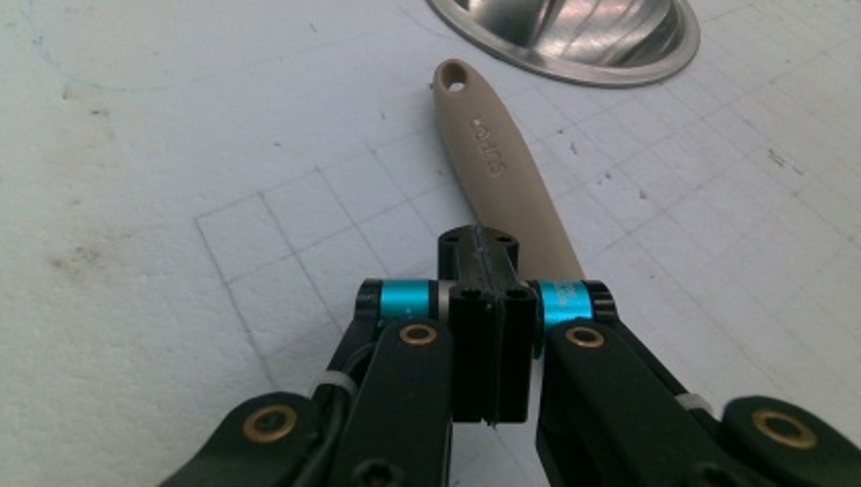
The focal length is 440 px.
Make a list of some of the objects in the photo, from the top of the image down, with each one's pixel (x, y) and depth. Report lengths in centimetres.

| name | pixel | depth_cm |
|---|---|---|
| shiny metal bowl | [612, 43] | 20.3 |
| beige plastic handle utensil | [498, 175] | 13.8 |

